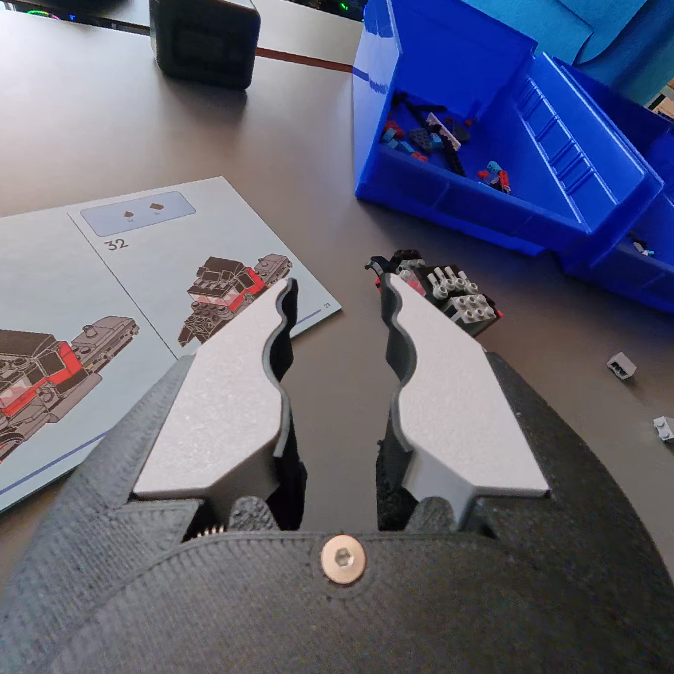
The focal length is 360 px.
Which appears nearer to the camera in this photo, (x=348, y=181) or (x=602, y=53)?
(x=348, y=181)

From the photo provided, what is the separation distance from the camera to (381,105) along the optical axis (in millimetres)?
222

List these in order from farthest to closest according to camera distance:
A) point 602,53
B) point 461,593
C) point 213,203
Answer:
1. point 602,53
2. point 213,203
3. point 461,593

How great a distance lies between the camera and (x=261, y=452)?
2.78 inches

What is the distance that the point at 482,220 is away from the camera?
0.916 feet

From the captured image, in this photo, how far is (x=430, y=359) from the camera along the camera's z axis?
0.300 ft

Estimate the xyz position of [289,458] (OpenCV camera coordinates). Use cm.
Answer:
(-2.0, 5.2, 15.9)

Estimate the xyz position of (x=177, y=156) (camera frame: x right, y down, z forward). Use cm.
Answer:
(-10.8, -12.3, 23.7)

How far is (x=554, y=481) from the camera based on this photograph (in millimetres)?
65

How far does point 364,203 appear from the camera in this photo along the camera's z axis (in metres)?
0.29

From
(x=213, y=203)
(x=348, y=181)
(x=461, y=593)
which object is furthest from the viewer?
(x=348, y=181)

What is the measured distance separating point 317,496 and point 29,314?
145 millimetres

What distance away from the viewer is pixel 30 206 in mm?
179

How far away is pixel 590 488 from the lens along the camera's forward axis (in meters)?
0.06

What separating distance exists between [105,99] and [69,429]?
231mm

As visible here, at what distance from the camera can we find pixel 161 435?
0.243 ft

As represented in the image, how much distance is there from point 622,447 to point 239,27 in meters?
0.42

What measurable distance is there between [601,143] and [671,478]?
0.27 metres

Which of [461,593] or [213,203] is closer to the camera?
[461,593]

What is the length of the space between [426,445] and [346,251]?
19.5 cm

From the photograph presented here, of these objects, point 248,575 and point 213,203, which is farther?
point 213,203

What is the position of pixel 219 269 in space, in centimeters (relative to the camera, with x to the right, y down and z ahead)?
(-6.6, -3.9, 20.1)

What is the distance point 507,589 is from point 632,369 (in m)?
0.32
